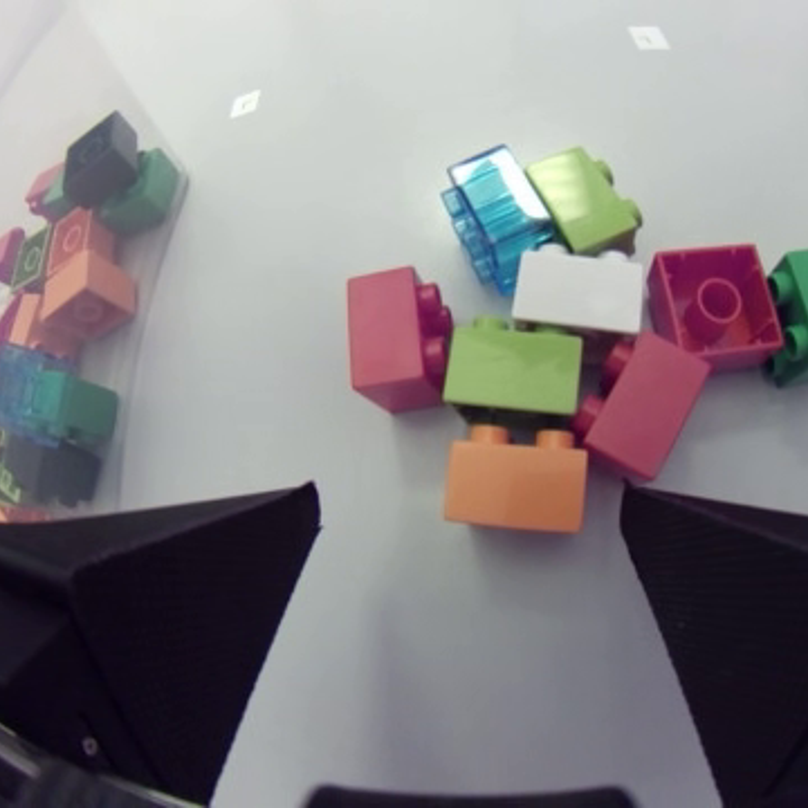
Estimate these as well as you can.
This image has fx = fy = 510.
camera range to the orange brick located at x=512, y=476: 11.3 centimeters
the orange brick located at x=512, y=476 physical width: 1.9 centimeters
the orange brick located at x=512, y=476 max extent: 3.1 centimeters
